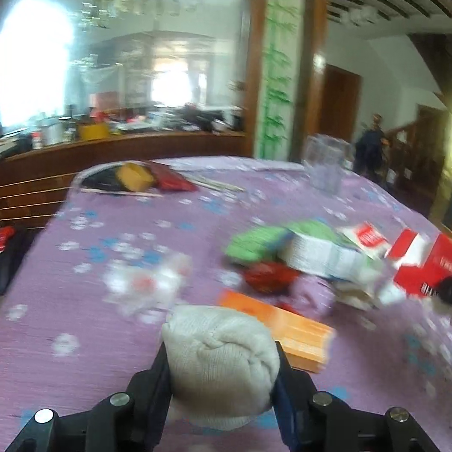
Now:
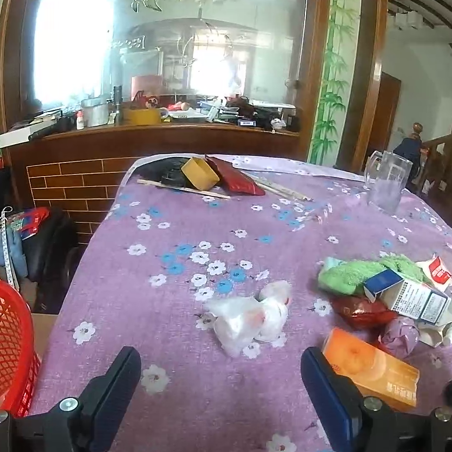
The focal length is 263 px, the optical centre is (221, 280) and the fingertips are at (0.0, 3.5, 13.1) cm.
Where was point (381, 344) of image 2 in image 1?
[287, 304]
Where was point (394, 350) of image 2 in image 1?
[304, 311]
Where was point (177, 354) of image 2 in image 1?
[86, 323]
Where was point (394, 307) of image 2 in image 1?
[293, 265]
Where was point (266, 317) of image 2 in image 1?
[156, 283]
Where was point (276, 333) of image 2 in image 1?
[173, 300]
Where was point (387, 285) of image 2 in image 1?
[282, 245]
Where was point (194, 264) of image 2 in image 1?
[115, 252]
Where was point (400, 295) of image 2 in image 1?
[296, 251]
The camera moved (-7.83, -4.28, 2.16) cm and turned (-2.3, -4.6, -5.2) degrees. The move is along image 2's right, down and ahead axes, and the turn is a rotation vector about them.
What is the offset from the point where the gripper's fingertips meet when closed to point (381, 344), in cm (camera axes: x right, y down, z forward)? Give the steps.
Same point in image 1: (287, 304)
Lens distortion: too large to triangulate
Estimated depth ≈ 22.1 cm
Right of the camera ≈ 15.9 cm
Down from the camera ≈ 6.3 cm
From the fingertips = (right, down, depth) − fingertips = (15.9, 6.3, 22.1) − (0.0, 3.5, 13.1) = (15.9, 2.8, 9.0) cm
Would the fingertips close on that exact spot? no
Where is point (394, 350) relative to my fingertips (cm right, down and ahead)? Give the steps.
Same point in image 1: (304, 311)
Lens distortion: too large to triangulate
Estimated depth ≈ 20.8 cm
Right of the camera ≈ 16.8 cm
Down from the camera ≈ 6.8 cm
From the fingertips = (right, down, depth) − fingertips = (16.8, 6.8, 20.8) − (0.0, 3.5, 13.1) = (16.8, 3.3, 7.7) cm
Would the fingertips close on that exact spot? no
